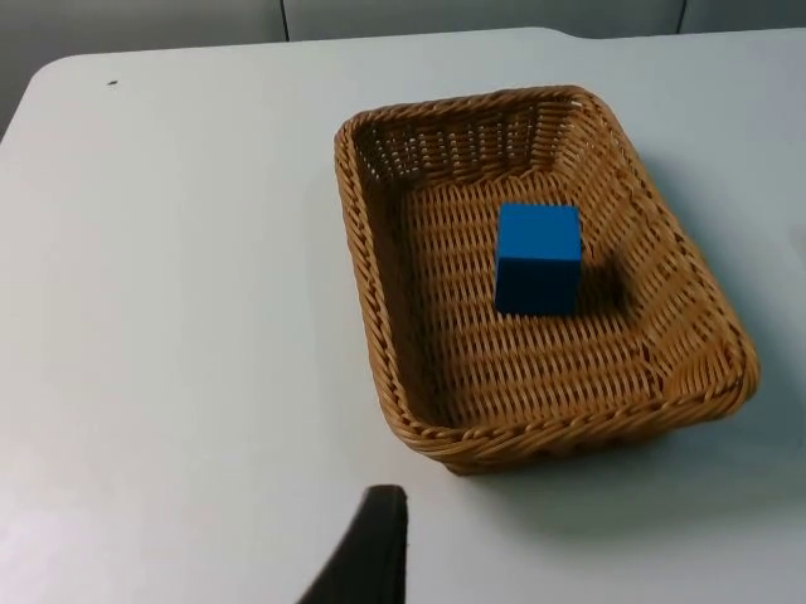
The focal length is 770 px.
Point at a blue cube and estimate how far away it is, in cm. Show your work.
Pixel: (538, 259)
Endpoints: (537, 315), (540, 205)
Apparent size = sqrt((540 - 537)^2 + (315 - 205)^2) = 110 px
Real size ≈ 7.1 cm
Depth = focal length * real size / apparent size = 770 * 7.1 / 110 = 49.7 cm
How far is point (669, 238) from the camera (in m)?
0.464
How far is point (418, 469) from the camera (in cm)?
44.6
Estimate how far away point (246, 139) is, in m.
0.659
